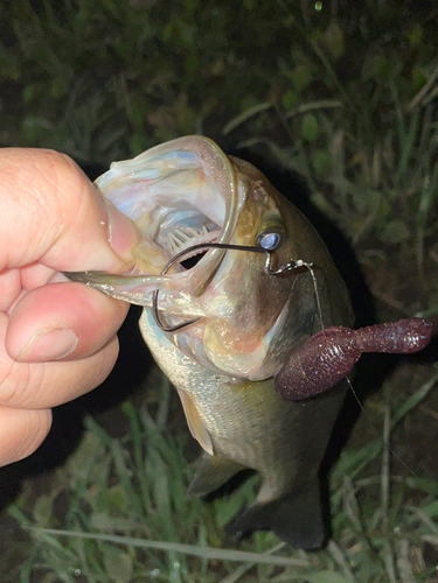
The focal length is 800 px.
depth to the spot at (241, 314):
9.2 inches
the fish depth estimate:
9.2 inches
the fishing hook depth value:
8.6 inches
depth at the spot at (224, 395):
10.5 inches
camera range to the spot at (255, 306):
9.3 inches
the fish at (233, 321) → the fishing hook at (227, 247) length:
1.1 inches
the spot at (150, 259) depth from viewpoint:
9.1 inches
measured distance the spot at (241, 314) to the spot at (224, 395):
1.7 inches
